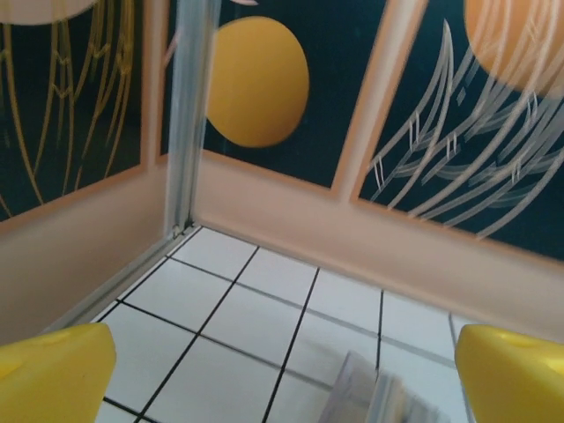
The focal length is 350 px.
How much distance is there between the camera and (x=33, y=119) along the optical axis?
30.6 cm

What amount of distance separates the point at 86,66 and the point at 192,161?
0.230 m

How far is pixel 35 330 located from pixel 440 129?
52.6cm

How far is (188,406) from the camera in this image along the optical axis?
310 millimetres

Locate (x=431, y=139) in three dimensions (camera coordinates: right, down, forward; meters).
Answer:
(0.199, -0.097, 0.457)

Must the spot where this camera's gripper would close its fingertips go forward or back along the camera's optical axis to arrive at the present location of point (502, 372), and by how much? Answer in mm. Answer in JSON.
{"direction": "back", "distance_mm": 18}

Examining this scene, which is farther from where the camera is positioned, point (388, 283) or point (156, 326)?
point (388, 283)

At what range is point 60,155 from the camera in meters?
0.344

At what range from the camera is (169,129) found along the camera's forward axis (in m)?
0.513

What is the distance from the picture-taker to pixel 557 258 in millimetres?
468

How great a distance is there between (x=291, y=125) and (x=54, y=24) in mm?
297

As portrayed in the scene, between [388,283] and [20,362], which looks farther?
[388,283]

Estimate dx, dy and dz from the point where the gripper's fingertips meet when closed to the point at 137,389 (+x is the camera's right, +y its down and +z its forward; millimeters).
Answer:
(-131, 126, 220)

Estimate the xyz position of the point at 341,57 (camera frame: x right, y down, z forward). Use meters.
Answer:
(0.079, -0.202, 0.449)

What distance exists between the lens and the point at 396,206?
1.660 ft

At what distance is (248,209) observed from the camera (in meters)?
0.578

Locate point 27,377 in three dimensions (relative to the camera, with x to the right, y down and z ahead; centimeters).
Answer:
(-4.7, 3.1, 6.5)

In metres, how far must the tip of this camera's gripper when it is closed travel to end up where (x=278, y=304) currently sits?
0.366

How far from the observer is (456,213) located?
19.08 inches

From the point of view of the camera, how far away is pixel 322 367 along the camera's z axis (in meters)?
0.379

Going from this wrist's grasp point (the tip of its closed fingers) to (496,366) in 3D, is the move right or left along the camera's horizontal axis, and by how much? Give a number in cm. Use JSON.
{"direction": "right", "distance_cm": 4.7}

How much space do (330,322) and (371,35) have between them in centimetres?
36.2

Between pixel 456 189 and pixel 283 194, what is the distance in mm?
249

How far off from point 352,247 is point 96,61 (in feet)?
1.366

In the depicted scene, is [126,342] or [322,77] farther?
[322,77]

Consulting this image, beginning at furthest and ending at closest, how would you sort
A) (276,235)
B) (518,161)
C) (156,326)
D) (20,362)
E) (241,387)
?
(276,235) → (518,161) → (156,326) → (241,387) → (20,362)

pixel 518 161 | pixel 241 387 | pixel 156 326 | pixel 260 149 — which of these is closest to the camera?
pixel 241 387
